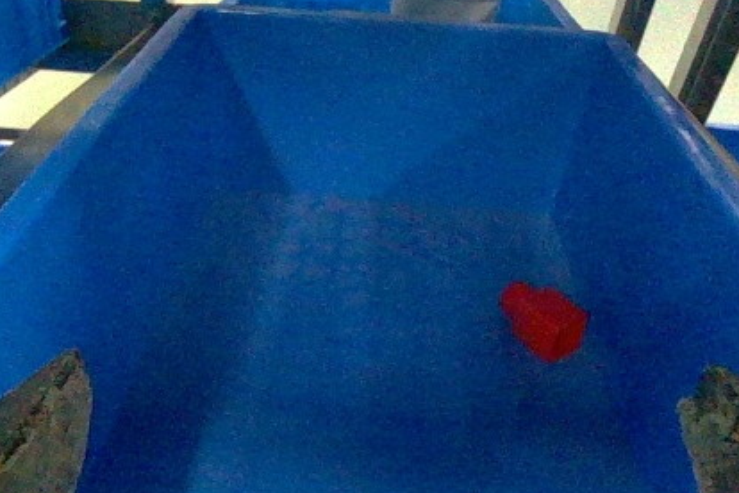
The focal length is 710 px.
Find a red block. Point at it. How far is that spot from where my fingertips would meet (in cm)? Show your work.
Where the fingertips would meet: pixel (388, 376), depth ≈ 10.1 cm
Red block: pixel (545, 322), depth ≈ 48.5 cm
Ahead = object depth − fingertip depth = 48.5 − 10.1 = 38.4 cm
Right of the fingertips ≈ 14.1 cm
Down from the fingertips ≈ 5.0 cm
Distance = √(ahead² + right² + down²) = √(38.4² + 14.1² + 5.0²) = 41.2 cm
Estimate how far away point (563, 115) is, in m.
0.607
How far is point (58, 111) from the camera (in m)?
0.730
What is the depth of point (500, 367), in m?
0.491
